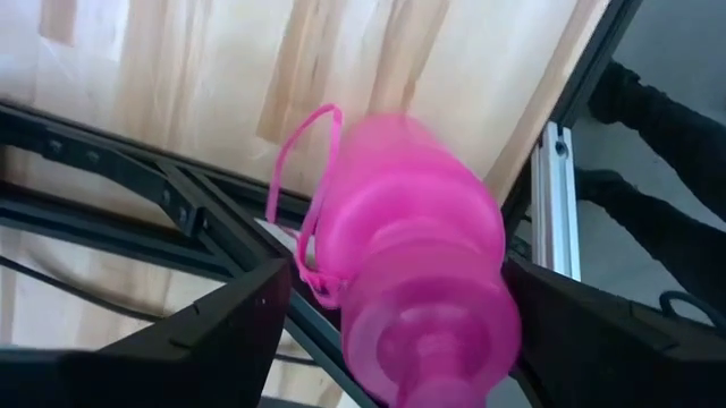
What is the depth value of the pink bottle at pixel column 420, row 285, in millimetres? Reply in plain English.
The camera is separated from the pink bottle at pixel column 420, row 285 by 84 mm.
